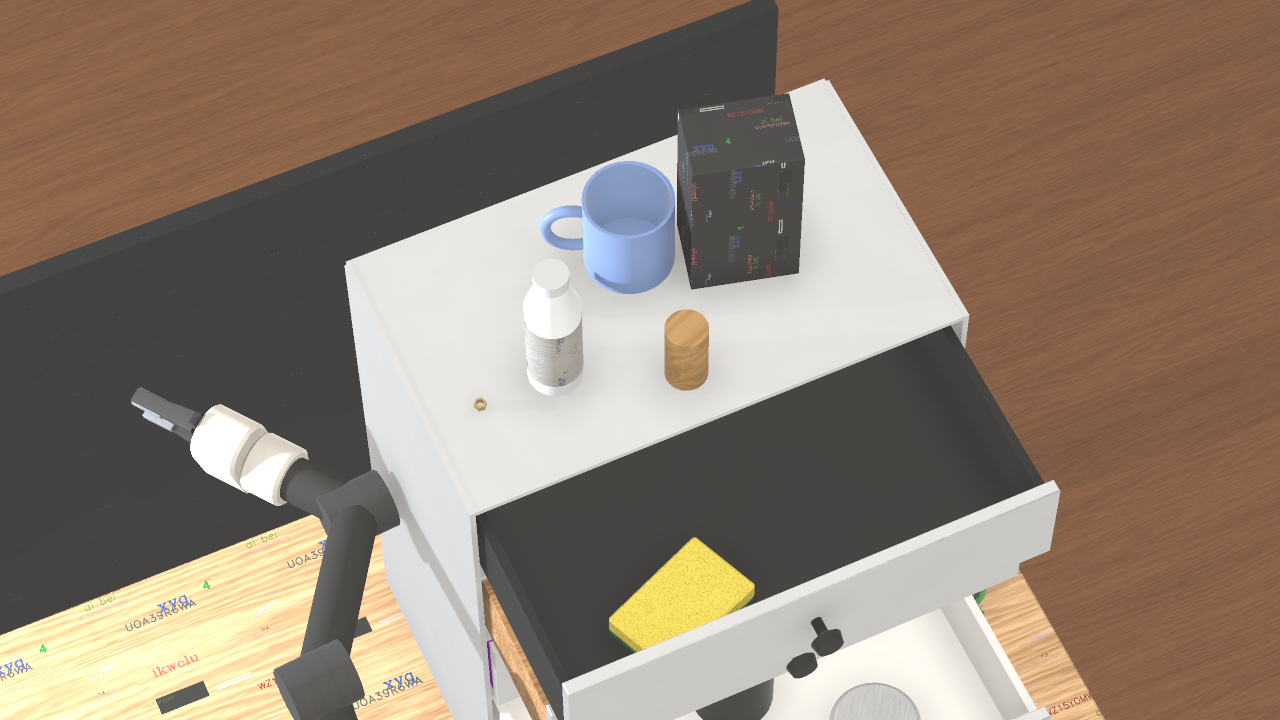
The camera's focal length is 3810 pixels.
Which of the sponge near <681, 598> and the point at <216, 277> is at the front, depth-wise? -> The sponge near <681, 598>
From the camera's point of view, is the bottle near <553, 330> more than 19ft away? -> Nope
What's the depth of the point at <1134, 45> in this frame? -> 17.2ft
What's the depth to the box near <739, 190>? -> 10.3ft
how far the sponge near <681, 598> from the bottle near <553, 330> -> 0.9ft
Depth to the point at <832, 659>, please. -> 11.7ft
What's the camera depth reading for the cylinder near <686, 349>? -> 10.3ft
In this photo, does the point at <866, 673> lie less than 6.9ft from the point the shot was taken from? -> Nope
